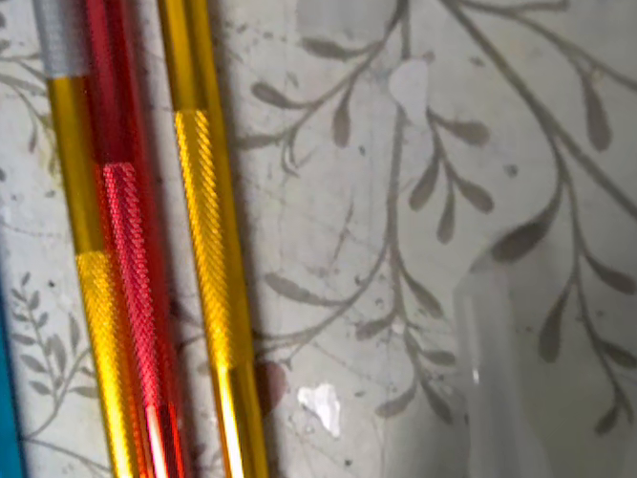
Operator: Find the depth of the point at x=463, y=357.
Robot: 10.1 centimeters
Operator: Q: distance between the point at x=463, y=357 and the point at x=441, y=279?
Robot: 1.2 centimeters
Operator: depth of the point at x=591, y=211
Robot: 8.9 centimeters
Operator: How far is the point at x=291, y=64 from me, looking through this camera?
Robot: 10.3 centimeters
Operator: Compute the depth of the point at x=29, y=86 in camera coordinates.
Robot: 12.3 centimeters
